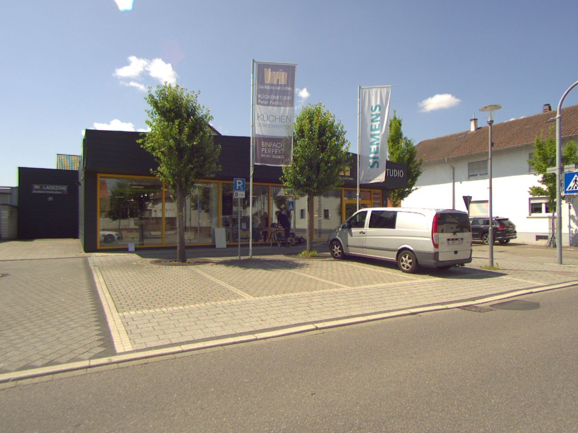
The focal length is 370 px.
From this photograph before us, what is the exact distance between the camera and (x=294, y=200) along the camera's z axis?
96.8 ft

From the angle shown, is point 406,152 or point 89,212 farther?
point 406,152

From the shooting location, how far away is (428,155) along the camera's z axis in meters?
31.4

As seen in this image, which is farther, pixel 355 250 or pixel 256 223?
pixel 256 223

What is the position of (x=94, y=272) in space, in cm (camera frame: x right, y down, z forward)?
(-476, 131, 888)

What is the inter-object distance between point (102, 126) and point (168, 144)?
132 inches

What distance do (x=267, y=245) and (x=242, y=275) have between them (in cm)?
701

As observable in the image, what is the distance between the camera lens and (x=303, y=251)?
14.2 metres

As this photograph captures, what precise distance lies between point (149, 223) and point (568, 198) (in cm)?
2272

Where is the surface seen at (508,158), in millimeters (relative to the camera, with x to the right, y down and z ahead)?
(15667, -4014, 26476)

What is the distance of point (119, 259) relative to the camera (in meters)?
11.1

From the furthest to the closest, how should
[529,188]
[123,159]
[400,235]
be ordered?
[529,188] → [123,159] → [400,235]

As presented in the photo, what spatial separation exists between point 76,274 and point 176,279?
8.00 ft

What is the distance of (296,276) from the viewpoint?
9288 mm

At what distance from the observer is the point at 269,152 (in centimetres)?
1337

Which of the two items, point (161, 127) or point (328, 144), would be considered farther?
point (328, 144)

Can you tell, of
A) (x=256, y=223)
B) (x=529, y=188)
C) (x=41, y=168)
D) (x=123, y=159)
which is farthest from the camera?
(x=529, y=188)

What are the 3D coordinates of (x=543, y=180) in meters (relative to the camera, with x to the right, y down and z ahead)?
(15.32, -2.11, 22.32)

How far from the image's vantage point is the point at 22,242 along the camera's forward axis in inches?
599

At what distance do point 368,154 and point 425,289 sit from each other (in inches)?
336

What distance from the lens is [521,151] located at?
84.2 feet

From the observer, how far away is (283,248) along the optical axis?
15.3 m

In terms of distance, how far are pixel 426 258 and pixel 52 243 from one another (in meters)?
14.6
